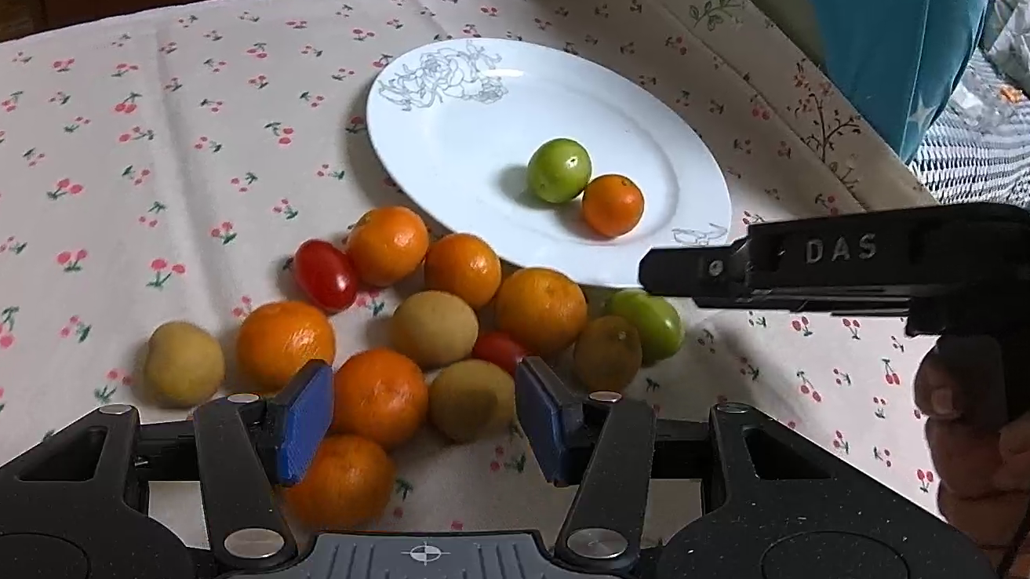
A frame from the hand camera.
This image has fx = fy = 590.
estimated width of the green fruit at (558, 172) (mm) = 32
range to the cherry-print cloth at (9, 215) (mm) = 218
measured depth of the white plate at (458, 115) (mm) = 319
